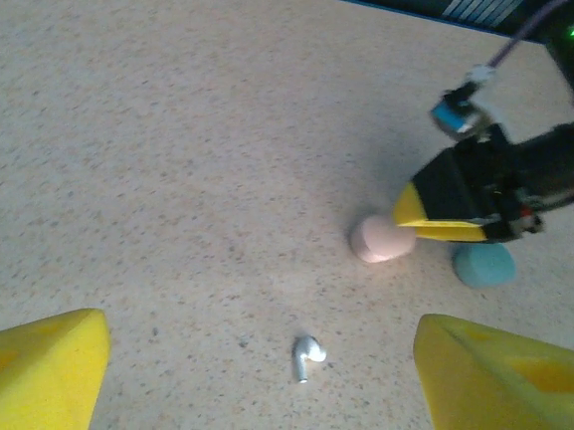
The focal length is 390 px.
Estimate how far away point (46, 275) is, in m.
0.261
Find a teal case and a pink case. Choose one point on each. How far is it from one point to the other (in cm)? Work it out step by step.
Teal case: pixel (483, 265), depth ≈ 36.6 cm
Pink case: pixel (382, 240), depth ≈ 33.8 cm
Offset in the image plane ≈ 11.0 cm
Depth offset = 36.6 - 33.8 = 2.8 cm
Distance = sqrt(offset in the image plane^2 + depth offset^2) = sqrt(11.0^2 + 2.8^2) = 11.4 cm
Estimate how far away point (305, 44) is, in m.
0.465
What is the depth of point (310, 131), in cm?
40.3
